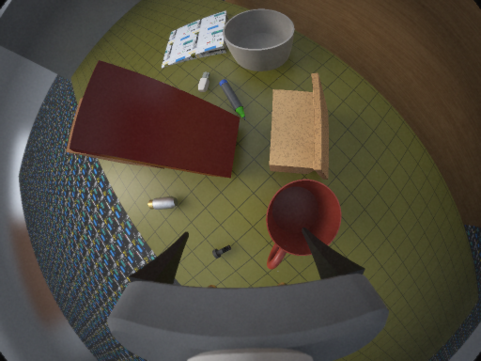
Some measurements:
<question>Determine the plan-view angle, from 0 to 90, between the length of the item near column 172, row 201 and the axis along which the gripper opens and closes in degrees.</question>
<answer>5 degrees</answer>
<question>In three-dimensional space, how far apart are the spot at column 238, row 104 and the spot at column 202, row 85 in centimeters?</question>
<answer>8.1 cm</answer>
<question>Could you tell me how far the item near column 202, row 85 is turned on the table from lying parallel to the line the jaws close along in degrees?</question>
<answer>78 degrees</answer>
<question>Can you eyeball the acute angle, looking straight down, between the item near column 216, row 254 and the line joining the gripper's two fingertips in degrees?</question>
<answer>28 degrees</answer>
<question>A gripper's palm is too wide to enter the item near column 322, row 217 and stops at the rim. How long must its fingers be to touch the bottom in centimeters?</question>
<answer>8.4 cm</answer>
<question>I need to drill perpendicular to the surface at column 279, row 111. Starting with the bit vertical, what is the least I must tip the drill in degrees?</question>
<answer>0 degrees</answer>
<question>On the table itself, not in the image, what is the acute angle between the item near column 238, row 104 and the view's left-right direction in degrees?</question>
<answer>63 degrees</answer>
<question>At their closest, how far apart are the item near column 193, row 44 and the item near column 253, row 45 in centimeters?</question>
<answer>1.2 cm</answer>
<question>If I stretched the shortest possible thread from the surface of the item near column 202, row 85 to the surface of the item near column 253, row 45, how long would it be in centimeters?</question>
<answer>5.2 cm</answer>
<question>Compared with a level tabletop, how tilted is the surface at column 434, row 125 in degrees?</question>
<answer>90 degrees</answer>
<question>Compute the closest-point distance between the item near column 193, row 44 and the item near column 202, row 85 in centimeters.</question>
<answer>5.1 cm</answer>
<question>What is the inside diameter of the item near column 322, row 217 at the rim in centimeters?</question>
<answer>7.5 cm</answer>
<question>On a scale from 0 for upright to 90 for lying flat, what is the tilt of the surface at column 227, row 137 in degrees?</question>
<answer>33 degrees</answer>
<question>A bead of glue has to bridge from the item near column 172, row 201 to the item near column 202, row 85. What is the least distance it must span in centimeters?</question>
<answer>18.9 cm</answer>
